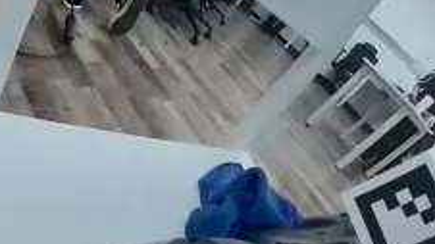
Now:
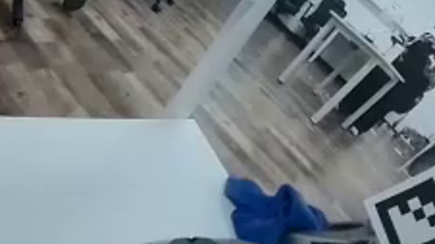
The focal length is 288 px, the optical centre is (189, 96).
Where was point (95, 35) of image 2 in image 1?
[137, 61]
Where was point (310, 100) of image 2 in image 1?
[336, 146]
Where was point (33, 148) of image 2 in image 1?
[118, 161]
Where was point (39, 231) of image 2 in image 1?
[124, 237]
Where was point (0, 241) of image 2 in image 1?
[91, 242]
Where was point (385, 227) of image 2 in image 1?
moved
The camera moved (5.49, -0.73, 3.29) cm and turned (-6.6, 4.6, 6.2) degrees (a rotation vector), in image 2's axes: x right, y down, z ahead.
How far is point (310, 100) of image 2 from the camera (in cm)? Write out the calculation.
Same point in image 1: (336, 146)
Lens distortion: too large to triangulate
Depth by eye ≈ 273.2 cm
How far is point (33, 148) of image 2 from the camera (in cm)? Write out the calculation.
Same point in image 1: (118, 161)
Lens distortion: too large to triangulate
Depth by eye ≈ 24.2 cm
